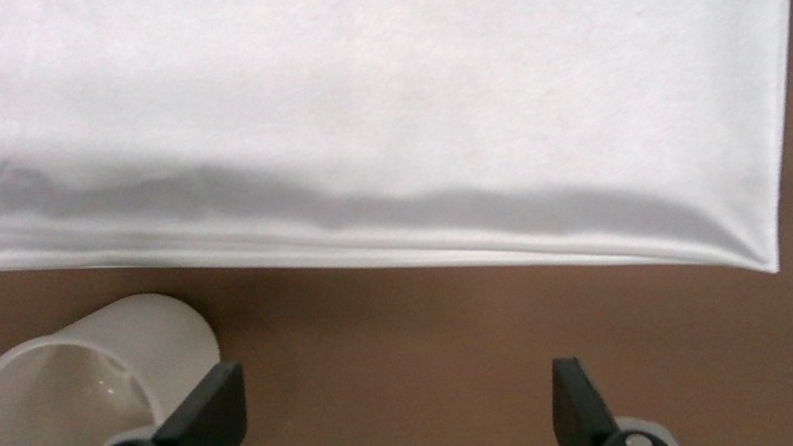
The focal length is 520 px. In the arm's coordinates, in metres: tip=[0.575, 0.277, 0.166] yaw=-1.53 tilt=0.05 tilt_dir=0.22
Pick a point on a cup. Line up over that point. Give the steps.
Cup: at (97, 383)
Where the gripper would land: (417, 259)
Gap right in the image ≈ -0.194 m
Gap up in the image ≈ -0.073 m
Image right, in the arm's axes = (cos(yaw), sin(yaw)) = (cos(-1.53), sin(-1.53)) = (0.041, -0.999)
Image up, in the arm's axes = (-sin(yaw), cos(yaw)) = (0.999, 0.041)
Move = gap right × image right + gap up × image up = -0.194 × (0.041, -0.999) + (-0.073) × (0.999, 0.041) = (-0.081, 0.191) m
New position = tip + move = (0.575, 0.277) + (-0.081, 0.191) = (0.494, 0.468) m
Length of the move = √((-0.081)² + 0.191²) = 0.207 m
Lined up before the move (within 0.02 m)? 0.207 ≥ 0.02, so no
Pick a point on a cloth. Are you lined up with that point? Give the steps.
Cloth: at (316, 58)
Where the gripper would land: (417, 259)
Gap right in the image ≈ -0.059 m
Gap up in the image ≈ 0.121 m
Image right, in the arm's axes = (cos(yaw), sin(yaw)) = (cos(-1.53), sin(-1.53)) = (0.041, -0.999)
Image up, in the arm's axes = (-sin(yaw), cos(yaw)) = (0.999, 0.041)
Move = gap right × image right + gap up × image up = -0.059 × (0.041, -0.999) + 0.121 × (0.999, 0.041) = (0.118, 0.064) m
New position = tip + move = (0.575, 0.277) + (0.118, 0.064) = (0.693, 0.341) m
Length of the move = √(0.118² + 0.064²) = 0.134 m
Lined up (within 0.02 m)? 0.134 ≥ 0.02, so no
